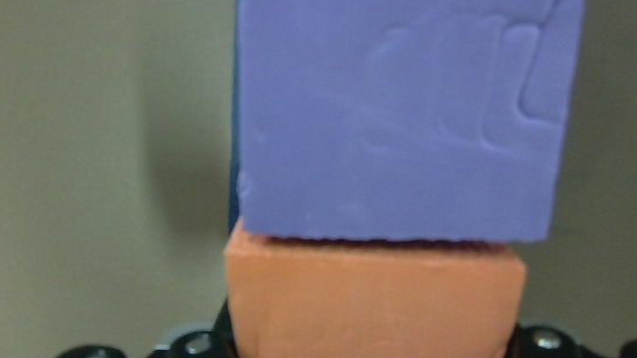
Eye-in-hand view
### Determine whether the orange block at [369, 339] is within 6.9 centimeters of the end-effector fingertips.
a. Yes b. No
a.

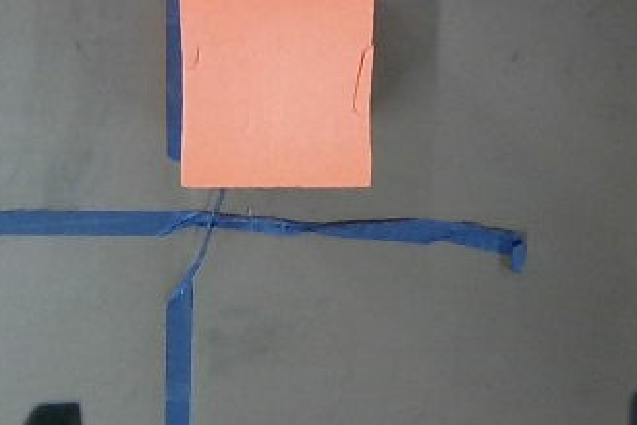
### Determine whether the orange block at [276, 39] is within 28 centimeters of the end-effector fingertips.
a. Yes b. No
a.

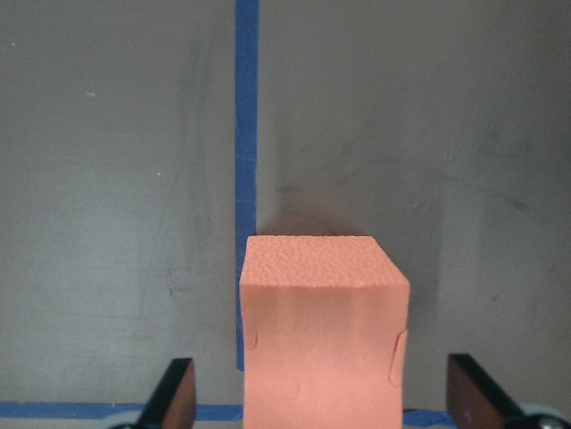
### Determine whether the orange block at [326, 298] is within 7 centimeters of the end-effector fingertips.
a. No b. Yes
b.

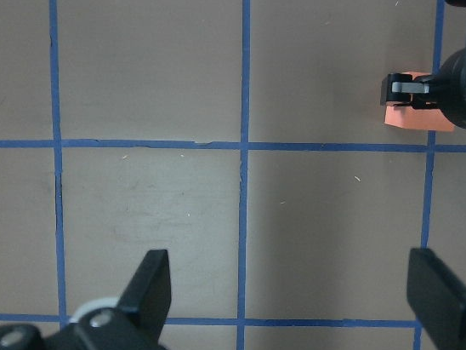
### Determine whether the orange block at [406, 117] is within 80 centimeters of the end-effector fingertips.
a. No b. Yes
b.

